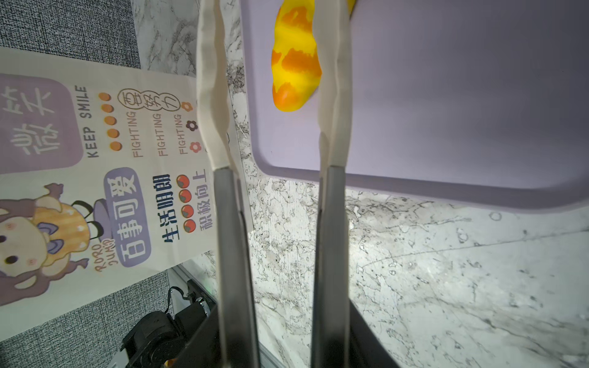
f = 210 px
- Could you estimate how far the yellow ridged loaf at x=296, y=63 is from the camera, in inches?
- I'd estimate 6.8 inches.
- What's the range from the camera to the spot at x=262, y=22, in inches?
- I'd estimate 9.2 inches.
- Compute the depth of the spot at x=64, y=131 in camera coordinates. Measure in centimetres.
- Roughly 17.3 centimetres.
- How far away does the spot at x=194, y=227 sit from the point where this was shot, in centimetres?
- Around 25.2 centimetres.
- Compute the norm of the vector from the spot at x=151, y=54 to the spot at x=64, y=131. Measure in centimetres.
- Estimated: 41.4 centimetres.
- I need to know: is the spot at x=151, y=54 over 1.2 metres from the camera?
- No.
